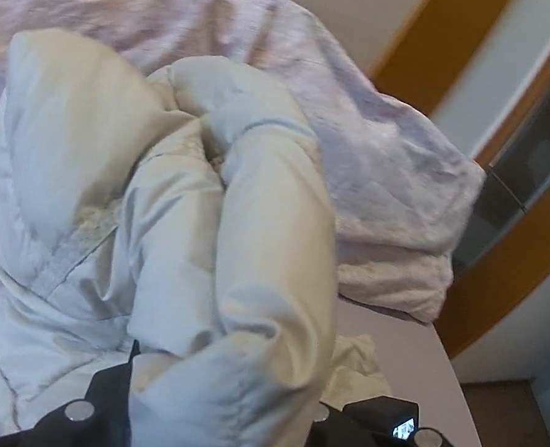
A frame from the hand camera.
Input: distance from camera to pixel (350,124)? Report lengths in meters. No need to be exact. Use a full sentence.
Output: Pixel (350,124) has a depth from the camera of 0.53 meters.
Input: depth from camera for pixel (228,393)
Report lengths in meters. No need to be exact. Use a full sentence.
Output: The camera is separated from pixel (228,393) by 0.06 meters.
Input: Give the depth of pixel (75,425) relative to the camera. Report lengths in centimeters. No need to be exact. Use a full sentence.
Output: Pixel (75,425) appears at a camera distance of 6 centimeters.
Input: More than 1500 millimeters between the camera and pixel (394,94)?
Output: No
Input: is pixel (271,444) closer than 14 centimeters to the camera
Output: Yes
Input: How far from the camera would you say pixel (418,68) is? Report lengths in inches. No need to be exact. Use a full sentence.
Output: In this image, the depth of pixel (418,68) is roughly 24 inches.
